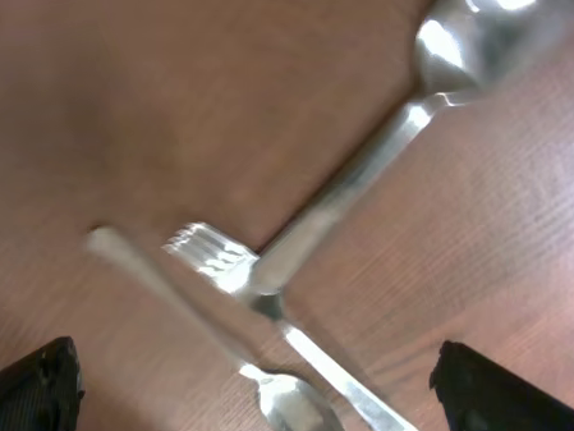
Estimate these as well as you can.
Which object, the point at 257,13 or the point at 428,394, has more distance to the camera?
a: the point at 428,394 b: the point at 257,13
a
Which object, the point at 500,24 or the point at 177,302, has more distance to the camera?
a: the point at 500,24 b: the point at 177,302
b
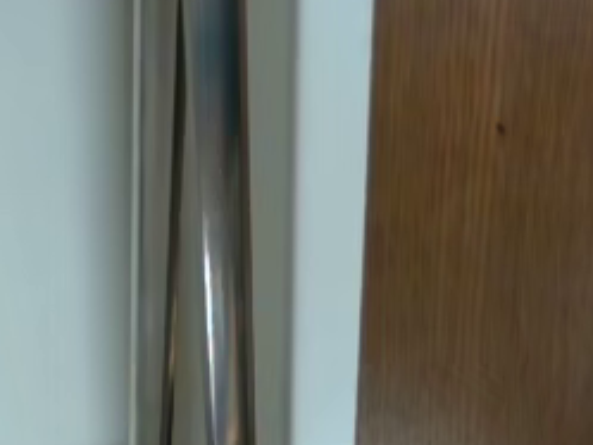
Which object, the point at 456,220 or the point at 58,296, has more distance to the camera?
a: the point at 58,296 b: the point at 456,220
b
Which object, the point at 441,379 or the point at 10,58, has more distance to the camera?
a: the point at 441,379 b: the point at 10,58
a
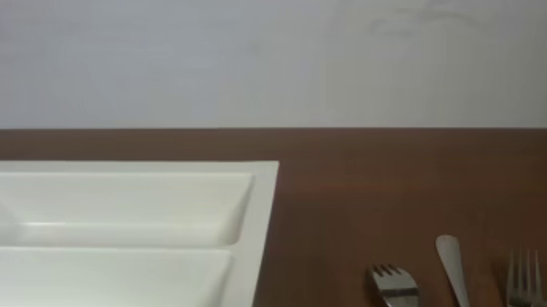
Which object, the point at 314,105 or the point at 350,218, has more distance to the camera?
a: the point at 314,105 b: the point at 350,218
a
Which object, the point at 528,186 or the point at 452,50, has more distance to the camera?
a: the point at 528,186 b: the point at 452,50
b
